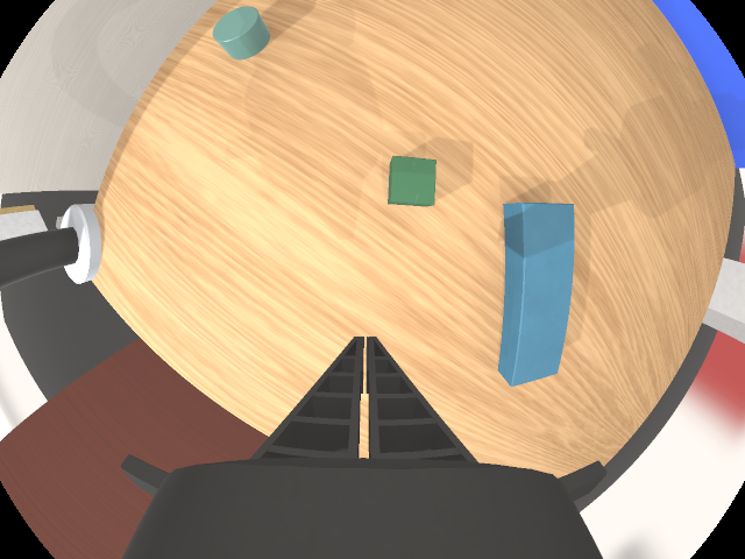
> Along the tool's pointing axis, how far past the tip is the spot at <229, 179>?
Approximately 7.5 centimetres
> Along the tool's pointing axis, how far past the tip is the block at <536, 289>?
Approximately 4.2 centimetres
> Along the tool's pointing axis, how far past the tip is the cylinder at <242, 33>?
Approximately 5.1 centimetres
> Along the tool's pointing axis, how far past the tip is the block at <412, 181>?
Approximately 5.0 centimetres
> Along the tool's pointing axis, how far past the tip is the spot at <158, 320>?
Approximately 6.9 centimetres
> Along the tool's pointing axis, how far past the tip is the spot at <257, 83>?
Approximately 8.0 centimetres
